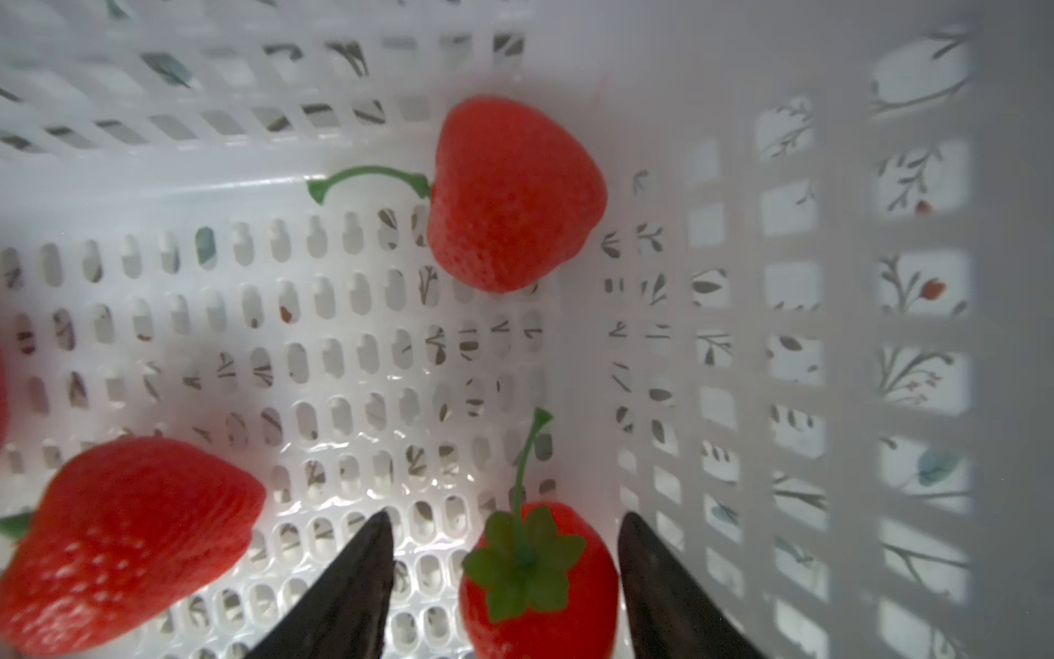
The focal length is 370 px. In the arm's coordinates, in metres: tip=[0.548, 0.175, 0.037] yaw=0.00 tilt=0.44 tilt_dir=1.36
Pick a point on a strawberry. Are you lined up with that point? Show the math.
Strawberry: pixel (140, 527)
Going straight down, the gripper lands at: (512, 534)
Error right in the image ≈ -0.081 m
Error up in the image ≈ 0.009 m
Image right, in the arm's axes = (cos(yaw), sin(yaw)) = (cos(0.00), sin(0.00)) = (1.000, 0.000)
Image up, in the arm's axes = (-sin(yaw), cos(yaw)) = (0.000, 1.000)
Move = error right · image right + error up · image up = -0.081 · (1.000, 0.000) + 0.009 · (0.000, 1.000) = (-0.081, 0.009) m
Goal = tip + move = (0.548, 0.175) + (-0.081, 0.009) = (0.467, 0.184) m
Length of the move = √((-0.081)² + 0.009²) = 0.081 m
Lined up (within 0.02 m)? 0.081 ≥ 0.02, so no
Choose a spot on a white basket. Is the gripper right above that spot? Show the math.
White basket: pixel (177, 108)
Going straight down, the gripper lands at: (512, 534)
Error right in the image ≈ -0.072 m
Error up in the image ≈ 0.093 m
Image right, in the arm's axes = (cos(yaw), sin(yaw)) = (cos(0.00), sin(0.00)) = (1.000, 0.000)
Image up, in the arm's axes = (-sin(yaw), cos(yaw)) = (0.000, 1.000)
Move = error right · image right + error up · image up = -0.072 · (1.000, 0.000) + 0.093 · (0.000, 1.000) = (-0.072, 0.093) m
Goal = tip + move = (0.548, 0.175) + (-0.072, 0.093) = (0.476, 0.268) m
Length of the move = √((-0.072)² + 0.093²) = 0.118 m
Lined up (within 0.02 m)? 0.118 ≥ 0.02, so no
